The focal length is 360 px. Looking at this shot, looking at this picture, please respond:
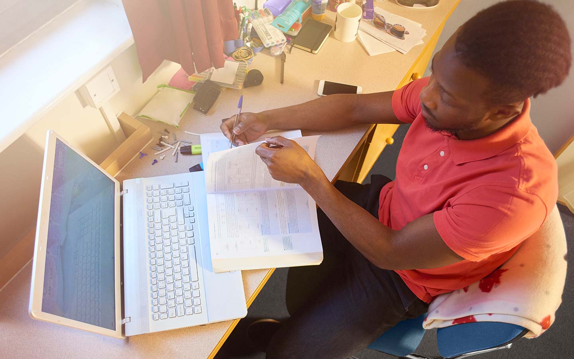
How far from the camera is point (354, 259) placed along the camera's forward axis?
1157 mm

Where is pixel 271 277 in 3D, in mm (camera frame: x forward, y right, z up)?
(1729, -75, -464)

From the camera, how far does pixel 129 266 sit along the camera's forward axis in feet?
2.95

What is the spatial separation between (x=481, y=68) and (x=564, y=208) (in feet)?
6.02

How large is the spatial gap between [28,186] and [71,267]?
42 centimetres

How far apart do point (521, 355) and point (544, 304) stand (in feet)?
3.49

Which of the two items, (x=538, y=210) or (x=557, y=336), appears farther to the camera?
(x=557, y=336)

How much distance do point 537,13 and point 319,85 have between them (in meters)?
0.72

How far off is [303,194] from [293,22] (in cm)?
79

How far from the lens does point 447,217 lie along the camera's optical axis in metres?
0.82

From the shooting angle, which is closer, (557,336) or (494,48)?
(494,48)

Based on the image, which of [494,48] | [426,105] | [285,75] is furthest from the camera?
[285,75]

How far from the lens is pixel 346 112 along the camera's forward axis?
117 cm

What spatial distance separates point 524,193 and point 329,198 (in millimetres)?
431

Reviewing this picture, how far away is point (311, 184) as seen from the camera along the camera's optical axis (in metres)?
0.97

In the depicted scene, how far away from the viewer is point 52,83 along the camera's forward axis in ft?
3.01

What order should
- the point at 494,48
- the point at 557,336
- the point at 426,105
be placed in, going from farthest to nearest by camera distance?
1. the point at 557,336
2. the point at 426,105
3. the point at 494,48

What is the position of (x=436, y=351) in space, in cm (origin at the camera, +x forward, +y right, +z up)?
(159, 65, -75)

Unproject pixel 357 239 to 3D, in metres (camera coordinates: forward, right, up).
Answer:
(0.95, 0.18, -0.16)

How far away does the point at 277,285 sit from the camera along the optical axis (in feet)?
5.58

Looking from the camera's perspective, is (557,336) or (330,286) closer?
(330,286)

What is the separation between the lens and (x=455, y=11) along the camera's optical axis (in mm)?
1996

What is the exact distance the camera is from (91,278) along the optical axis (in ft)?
2.53
